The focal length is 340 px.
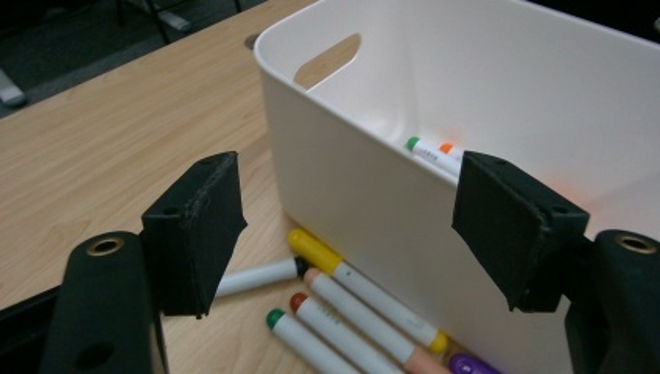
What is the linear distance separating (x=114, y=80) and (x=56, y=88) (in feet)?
4.560

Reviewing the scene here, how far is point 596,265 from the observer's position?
67 millimetres

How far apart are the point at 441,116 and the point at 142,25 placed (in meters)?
1.936

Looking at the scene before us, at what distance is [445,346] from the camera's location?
0.738 feet

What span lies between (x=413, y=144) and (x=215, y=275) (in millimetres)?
269

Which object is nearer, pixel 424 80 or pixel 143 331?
pixel 143 331

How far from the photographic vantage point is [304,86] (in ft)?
1.325

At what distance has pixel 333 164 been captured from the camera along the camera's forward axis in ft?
0.583

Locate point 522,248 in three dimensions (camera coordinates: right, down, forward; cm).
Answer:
(4.4, 1.4, 7.8)

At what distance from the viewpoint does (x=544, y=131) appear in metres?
0.267

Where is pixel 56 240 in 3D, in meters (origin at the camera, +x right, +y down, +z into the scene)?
(-0.218, 0.043, 0.267)

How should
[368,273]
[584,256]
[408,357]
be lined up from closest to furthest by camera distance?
[584,256], [408,357], [368,273]

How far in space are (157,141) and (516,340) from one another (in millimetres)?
339

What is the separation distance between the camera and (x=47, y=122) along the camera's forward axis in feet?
1.137

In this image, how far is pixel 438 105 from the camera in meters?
0.314

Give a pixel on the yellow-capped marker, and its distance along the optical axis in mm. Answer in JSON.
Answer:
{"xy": [366, 287], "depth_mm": 241}

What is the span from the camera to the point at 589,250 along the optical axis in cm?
7.2

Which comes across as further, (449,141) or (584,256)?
(449,141)
